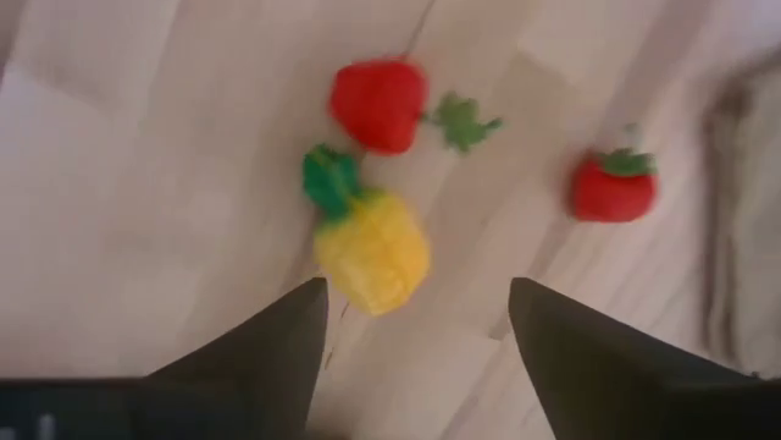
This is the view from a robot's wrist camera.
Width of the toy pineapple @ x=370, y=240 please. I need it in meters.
Approx. 0.045 m
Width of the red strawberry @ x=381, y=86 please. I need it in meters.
Approx. 0.039 m
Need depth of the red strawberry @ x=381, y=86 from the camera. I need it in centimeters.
Approx. 16.0 cm
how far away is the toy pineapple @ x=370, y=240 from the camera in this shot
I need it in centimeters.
Approx. 16.7 cm
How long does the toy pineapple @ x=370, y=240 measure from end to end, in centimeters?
Approx. 7.6 cm
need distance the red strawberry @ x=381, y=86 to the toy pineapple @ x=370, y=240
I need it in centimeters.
Approx. 6.3 cm
